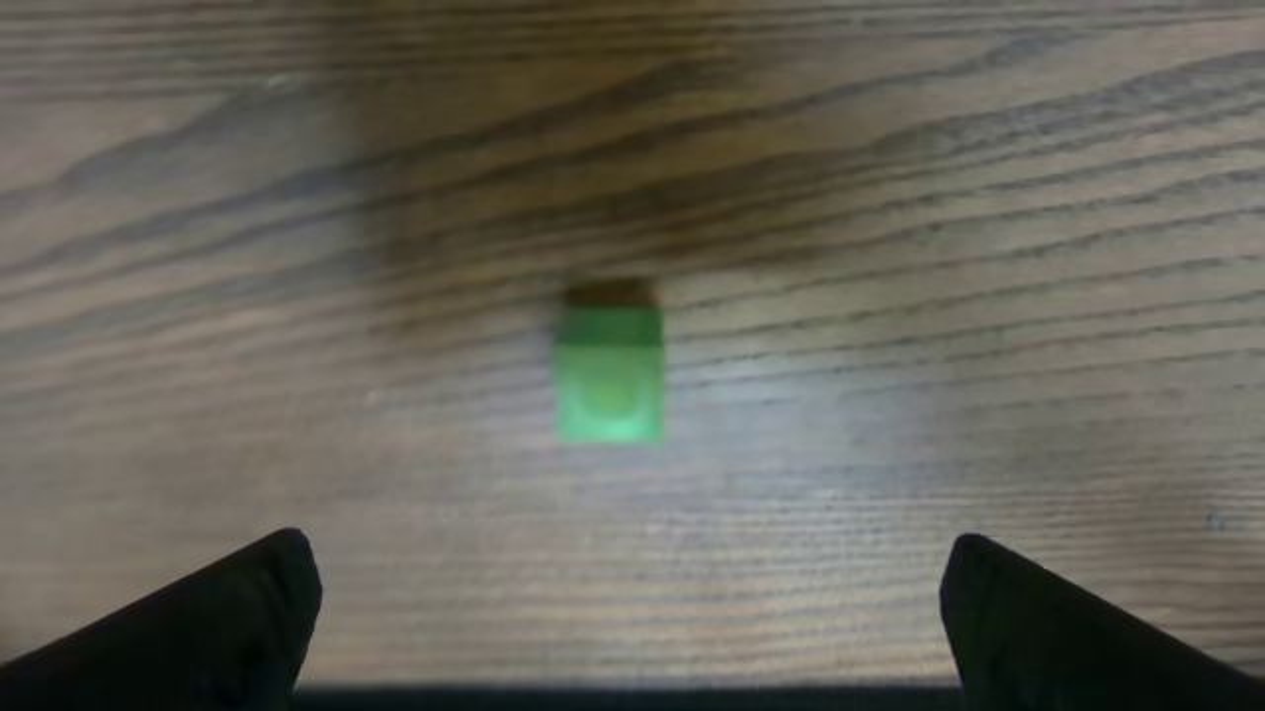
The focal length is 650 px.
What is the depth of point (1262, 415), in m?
0.17
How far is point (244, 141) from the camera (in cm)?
15.9
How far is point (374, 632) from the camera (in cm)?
23.0
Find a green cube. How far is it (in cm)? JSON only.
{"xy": [609, 376], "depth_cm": 15.1}
